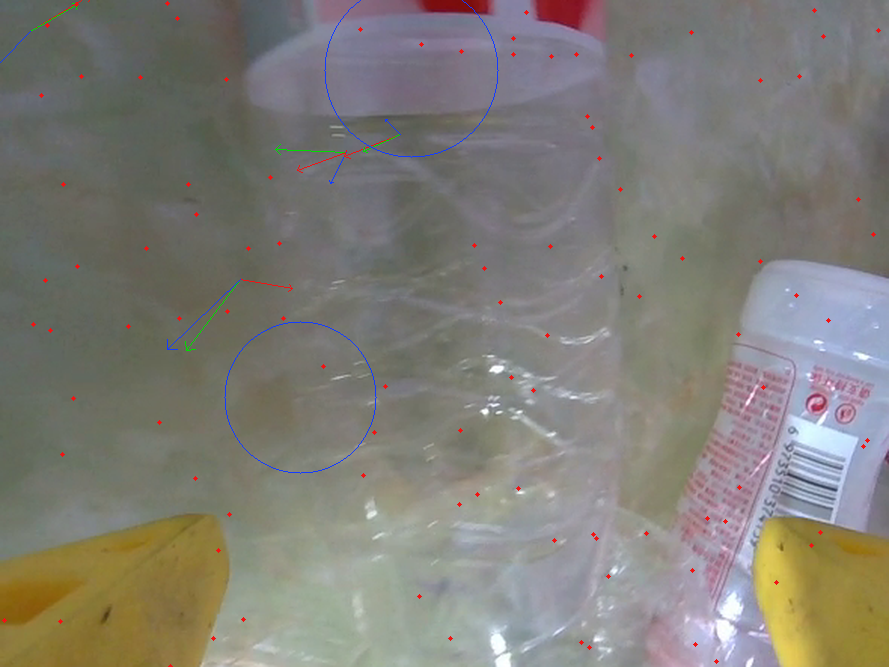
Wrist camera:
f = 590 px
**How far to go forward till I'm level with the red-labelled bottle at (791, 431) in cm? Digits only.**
6.7

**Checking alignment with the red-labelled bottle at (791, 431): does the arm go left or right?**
right

